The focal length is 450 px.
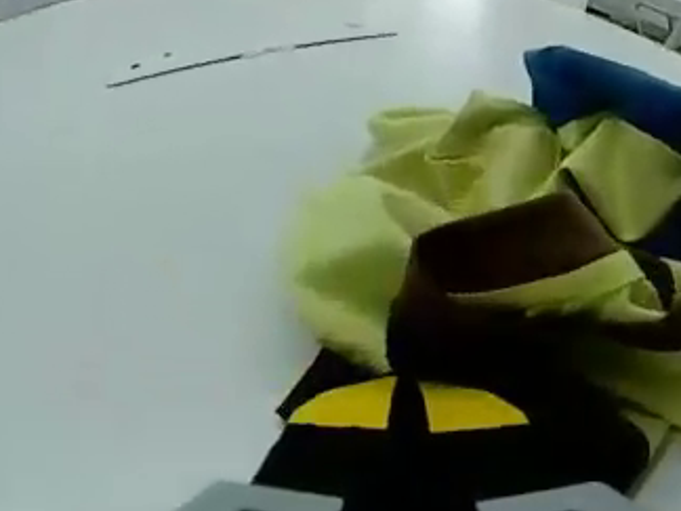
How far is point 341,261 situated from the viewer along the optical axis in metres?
0.136

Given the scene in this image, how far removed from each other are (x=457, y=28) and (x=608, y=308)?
0.439 metres

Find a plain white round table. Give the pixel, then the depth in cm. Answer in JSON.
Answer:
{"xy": [26, 247], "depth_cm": 18.4}

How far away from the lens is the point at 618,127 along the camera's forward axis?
0.140 metres

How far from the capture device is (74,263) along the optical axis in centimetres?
17.8

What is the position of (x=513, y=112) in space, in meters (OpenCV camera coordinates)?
(0.079, -0.065, 0.185)

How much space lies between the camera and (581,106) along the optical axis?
0.154 m

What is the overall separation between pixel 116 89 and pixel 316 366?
0.980 ft

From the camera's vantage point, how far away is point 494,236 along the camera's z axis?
0.357ft

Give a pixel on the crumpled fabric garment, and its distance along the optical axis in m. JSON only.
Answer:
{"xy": [549, 247], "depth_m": 0.103}

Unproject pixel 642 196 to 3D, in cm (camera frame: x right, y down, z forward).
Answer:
(11.1, -1.9, 13.6)

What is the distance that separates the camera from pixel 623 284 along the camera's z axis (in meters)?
0.098

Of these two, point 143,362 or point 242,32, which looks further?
point 242,32

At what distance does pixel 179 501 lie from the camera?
111mm

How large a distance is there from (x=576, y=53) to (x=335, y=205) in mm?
125

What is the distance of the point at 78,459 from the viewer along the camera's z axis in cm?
11.6

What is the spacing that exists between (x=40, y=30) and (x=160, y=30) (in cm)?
27.8

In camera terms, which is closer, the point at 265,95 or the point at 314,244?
the point at 314,244

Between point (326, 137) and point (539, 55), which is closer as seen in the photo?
point (539, 55)
